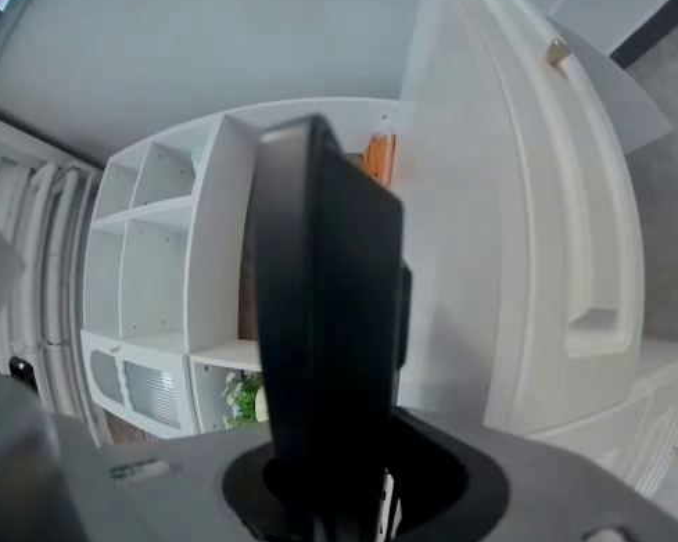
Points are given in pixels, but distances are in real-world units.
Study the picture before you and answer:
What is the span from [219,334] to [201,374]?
15.2 cm

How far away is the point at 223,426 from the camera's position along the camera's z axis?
0.515 metres

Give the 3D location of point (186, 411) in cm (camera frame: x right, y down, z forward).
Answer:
(-43.5, 36.0, 44.0)

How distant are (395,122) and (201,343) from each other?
81.8cm

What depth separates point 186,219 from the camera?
2.058 ft

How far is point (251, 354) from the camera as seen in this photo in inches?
21.09

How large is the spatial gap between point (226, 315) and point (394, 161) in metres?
0.696

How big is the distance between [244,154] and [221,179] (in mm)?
175

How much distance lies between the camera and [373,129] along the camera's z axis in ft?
1.989

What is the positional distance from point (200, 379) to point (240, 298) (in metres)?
0.359

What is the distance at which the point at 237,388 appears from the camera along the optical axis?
49.7 cm

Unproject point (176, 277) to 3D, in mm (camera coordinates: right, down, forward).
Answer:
(-651, 8, 753)

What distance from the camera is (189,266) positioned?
50.3 cm

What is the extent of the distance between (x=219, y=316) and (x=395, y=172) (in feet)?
2.181

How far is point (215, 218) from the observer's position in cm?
60.3

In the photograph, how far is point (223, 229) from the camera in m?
0.649

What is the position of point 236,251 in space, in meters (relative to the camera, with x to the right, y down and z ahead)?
(-0.363, -0.074, 0.725)

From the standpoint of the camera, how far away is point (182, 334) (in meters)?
0.628
